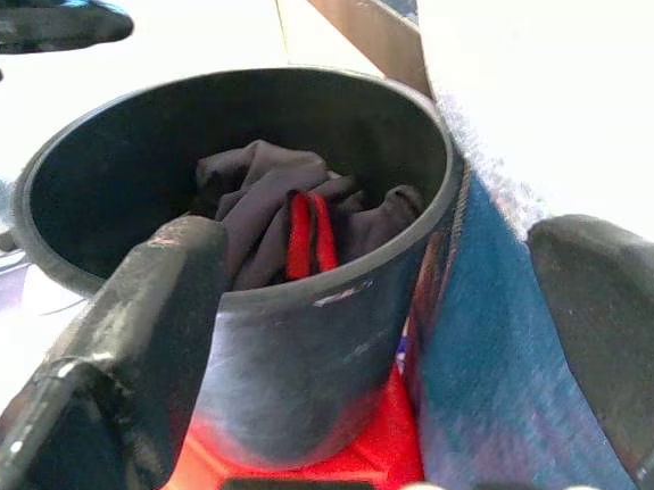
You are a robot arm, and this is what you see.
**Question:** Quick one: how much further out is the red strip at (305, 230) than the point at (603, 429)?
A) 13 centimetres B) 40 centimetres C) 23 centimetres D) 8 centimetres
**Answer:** C)

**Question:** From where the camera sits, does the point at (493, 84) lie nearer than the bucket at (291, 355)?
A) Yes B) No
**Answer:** A)

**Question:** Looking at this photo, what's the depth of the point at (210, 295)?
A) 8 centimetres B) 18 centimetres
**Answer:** A)

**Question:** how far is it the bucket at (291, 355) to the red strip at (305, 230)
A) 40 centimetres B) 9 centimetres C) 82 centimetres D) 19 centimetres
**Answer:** B)

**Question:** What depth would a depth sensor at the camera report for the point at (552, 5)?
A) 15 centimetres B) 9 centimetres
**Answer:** A)

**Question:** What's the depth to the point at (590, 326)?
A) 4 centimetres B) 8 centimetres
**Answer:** B)

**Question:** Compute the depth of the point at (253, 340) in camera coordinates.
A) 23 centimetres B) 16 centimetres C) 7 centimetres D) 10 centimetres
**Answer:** A)

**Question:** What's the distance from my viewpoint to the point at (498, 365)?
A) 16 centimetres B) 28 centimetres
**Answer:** B)

